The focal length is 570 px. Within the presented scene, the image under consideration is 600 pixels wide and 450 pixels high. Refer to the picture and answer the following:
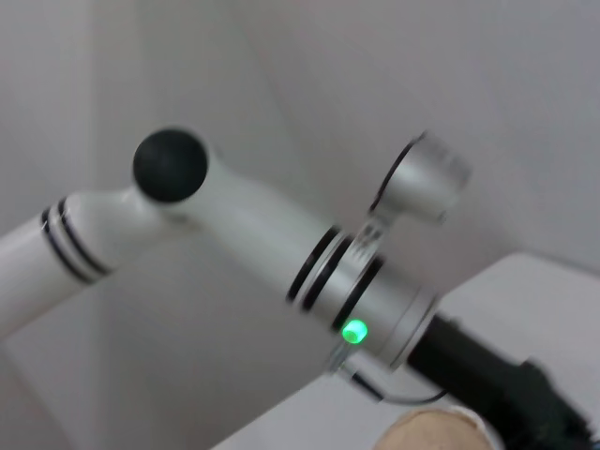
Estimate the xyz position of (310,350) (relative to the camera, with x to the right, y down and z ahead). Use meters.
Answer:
(0.009, 0.267, 1.223)

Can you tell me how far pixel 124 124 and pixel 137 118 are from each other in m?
0.024

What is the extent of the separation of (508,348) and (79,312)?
756 millimetres

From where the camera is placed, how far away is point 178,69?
979 mm

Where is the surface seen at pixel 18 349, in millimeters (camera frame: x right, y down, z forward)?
(-528, 225, 1051)

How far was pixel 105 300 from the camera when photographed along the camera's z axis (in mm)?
1056

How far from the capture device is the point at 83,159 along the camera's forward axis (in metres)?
0.954

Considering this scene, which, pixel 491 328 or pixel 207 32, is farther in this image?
pixel 207 32

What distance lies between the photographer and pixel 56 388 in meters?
1.089

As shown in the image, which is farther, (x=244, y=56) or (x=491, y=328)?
(x=244, y=56)

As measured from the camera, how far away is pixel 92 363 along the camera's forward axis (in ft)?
3.571

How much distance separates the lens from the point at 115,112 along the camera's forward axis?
956 mm

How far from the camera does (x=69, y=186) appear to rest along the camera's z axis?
37.68 inches

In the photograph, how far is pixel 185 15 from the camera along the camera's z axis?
0.957 meters

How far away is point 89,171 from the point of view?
3.159ft

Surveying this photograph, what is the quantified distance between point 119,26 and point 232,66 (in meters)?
0.199

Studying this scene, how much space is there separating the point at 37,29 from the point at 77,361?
23.28 inches

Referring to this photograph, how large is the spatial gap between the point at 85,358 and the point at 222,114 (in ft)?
1.727

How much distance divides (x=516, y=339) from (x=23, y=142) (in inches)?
30.74

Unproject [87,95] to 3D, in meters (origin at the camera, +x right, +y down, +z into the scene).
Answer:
(-0.355, -0.213, 0.929)

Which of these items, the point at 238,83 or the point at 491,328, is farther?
the point at 238,83
